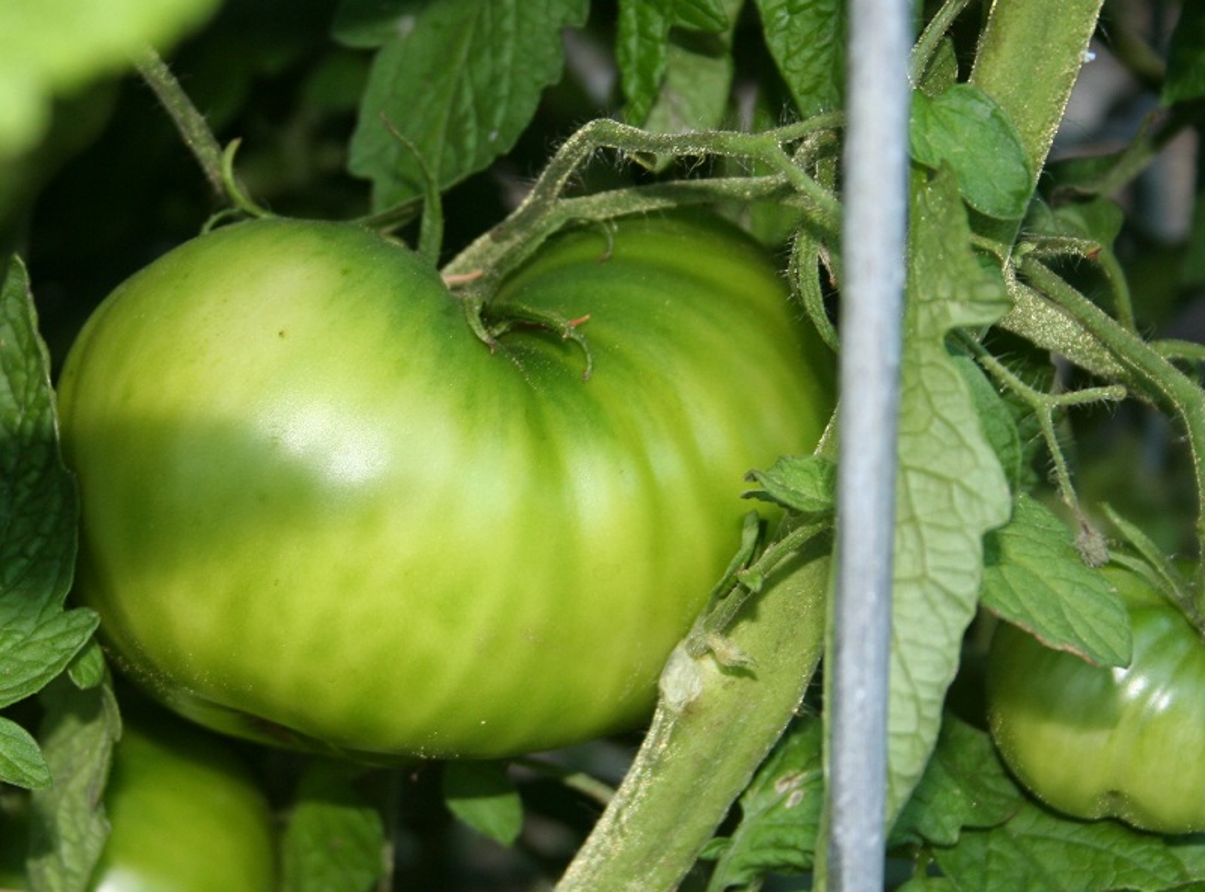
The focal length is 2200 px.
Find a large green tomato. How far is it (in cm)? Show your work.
Location: (422, 478)
Edge pixels: (85, 532), (826, 418)
Apparent span = sqrt((826 - 85)^2 + (532 - 418)^2) = 750 px
Physical span: about 10.0 cm
Depth = focal length * physical span / apparent span = 2200 * 10.0 / 750 = 29.3 cm
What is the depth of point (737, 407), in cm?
30.8
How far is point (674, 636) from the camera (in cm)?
30.6
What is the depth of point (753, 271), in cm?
32.9
